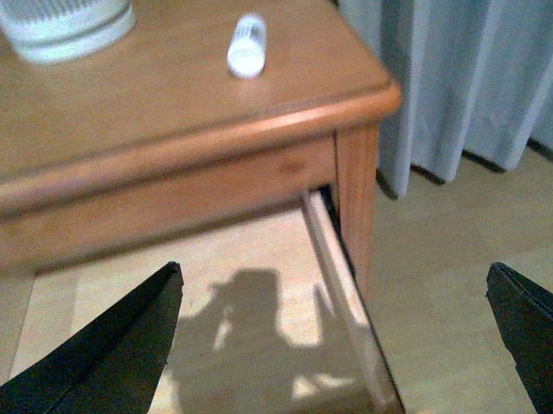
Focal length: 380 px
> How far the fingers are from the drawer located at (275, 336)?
29.0 cm
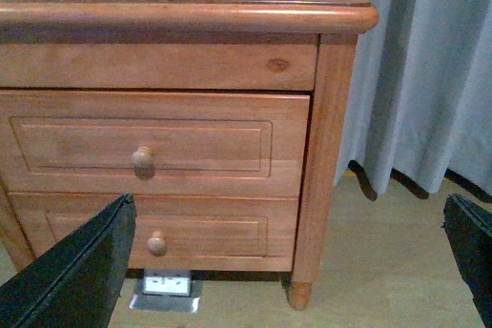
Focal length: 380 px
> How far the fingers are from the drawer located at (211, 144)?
34.8 cm
